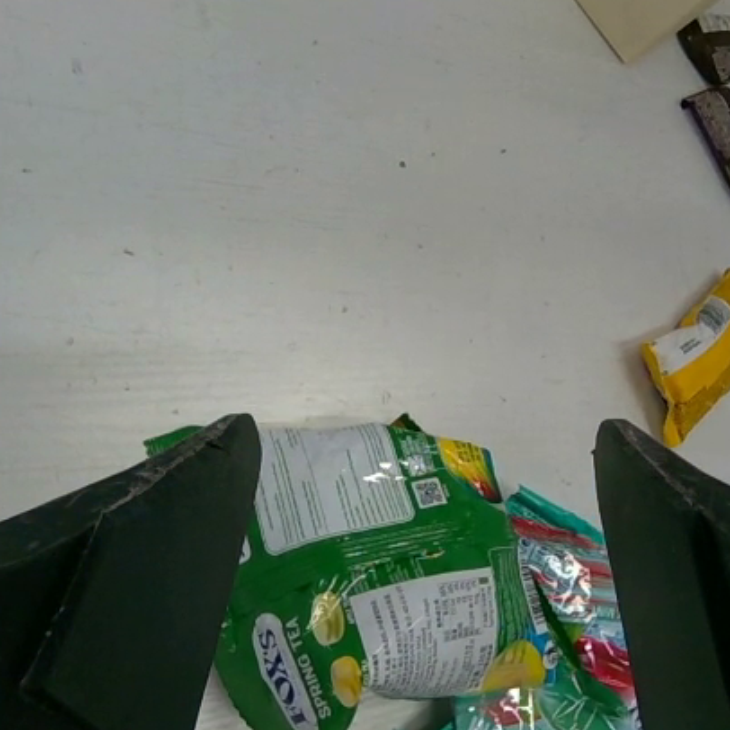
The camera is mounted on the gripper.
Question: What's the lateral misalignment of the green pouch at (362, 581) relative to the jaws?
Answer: 2.5 cm to the left

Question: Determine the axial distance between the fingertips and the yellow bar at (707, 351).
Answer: 18.6 cm

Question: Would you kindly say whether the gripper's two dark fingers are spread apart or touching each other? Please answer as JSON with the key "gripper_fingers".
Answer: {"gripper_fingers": "spread apart"}

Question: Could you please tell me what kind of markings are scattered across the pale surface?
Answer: Small dark specks

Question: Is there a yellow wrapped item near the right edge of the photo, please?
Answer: Yes, there is.

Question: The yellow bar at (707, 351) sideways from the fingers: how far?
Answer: 15.8 cm to the right

